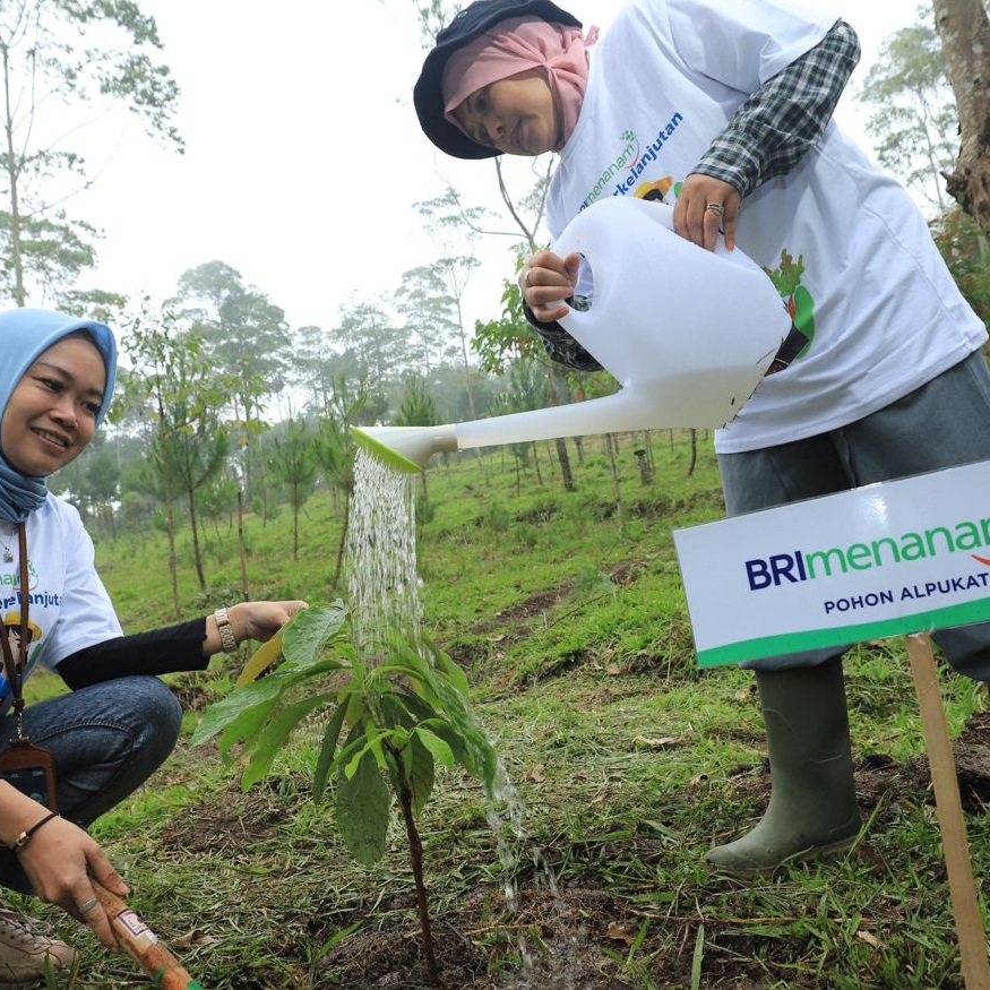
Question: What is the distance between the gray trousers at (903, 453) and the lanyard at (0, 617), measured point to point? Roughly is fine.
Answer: Approximately 1.4 m.

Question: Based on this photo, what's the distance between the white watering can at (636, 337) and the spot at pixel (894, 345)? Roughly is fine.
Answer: Straight line: 0.4 m.

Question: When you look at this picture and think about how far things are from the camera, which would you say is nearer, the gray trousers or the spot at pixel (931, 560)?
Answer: The spot at pixel (931, 560), it seems.

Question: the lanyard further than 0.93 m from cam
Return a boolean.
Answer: true

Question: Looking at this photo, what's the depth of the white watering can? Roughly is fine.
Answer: Roughly 1.4 m from the viewpoint.

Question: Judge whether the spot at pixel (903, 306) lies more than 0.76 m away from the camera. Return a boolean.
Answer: true

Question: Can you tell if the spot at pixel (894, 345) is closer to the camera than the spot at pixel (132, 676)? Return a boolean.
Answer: true

